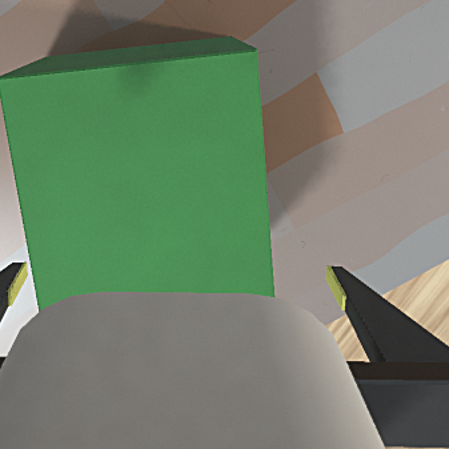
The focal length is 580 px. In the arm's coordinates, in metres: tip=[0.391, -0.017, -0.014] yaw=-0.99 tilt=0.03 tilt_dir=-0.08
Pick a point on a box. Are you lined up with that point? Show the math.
Box: at (141, 169)
Going straight down, the gripper lands at: (173, 197)
Gap right in the image ≈ -0.011 m
Gap up in the image ≈ 0.011 m
Image right, in the arm's axes = (cos(yaw), sin(yaw)) = (cos(-0.99), sin(-0.99)) = (0.549, -0.836)
Image up, in the arm's axes = (-sin(yaw), cos(yaw)) = (0.836, 0.549)
Move = gap right * image right + gap up * image up = -0.011 * (0.549, -0.836) + 0.011 * (0.836, 0.549) = (0.003, 0.015) m
Target = tip + move = (0.391, -0.017) + (0.003, 0.015) = (0.394, -0.002) m
Distance to move = sqrt(0.003^2 + 0.015^2) = 0.015 m
Lined up (within 0.02 m)? 0.015 < 0.02, so yes
